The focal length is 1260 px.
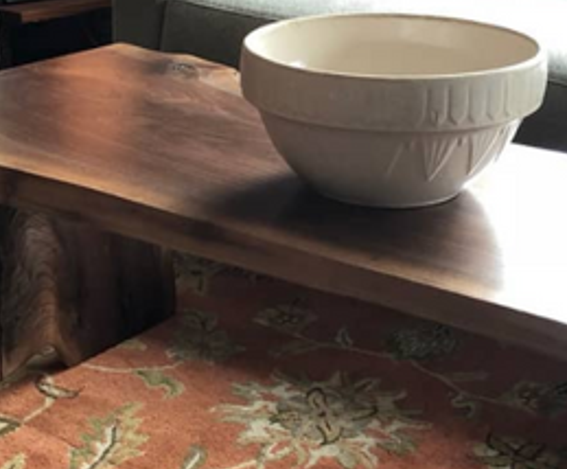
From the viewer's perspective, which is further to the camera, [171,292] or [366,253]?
[171,292]

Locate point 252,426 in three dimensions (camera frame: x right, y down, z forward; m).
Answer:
(-0.04, 0.25, 1.63)

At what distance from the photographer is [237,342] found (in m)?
1.87

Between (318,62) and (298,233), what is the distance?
0.30 m

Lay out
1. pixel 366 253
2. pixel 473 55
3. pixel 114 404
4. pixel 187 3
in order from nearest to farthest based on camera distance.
1. pixel 366 253
2. pixel 473 55
3. pixel 114 404
4. pixel 187 3

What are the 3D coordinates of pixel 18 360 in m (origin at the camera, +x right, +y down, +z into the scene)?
(-0.36, 0.17, 1.70)

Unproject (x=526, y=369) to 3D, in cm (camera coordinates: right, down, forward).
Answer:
(35, 20, 182)

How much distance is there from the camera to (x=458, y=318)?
99 centimetres

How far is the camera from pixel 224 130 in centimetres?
140

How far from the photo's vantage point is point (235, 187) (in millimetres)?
1217

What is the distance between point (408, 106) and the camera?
1.10m

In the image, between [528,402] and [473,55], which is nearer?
[473,55]

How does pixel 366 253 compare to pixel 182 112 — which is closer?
pixel 366 253

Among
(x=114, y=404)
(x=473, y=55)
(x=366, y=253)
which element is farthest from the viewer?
(x=114, y=404)

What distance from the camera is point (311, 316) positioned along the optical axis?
1.97 metres

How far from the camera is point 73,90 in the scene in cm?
153

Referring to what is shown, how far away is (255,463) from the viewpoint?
5.06 ft

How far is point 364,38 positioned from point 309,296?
0.76 m

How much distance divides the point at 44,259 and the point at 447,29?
0.69 meters

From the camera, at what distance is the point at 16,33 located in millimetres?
3032

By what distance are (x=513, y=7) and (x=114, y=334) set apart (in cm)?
84

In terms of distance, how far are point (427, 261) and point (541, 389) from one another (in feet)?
2.52

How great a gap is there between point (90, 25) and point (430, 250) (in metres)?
2.32
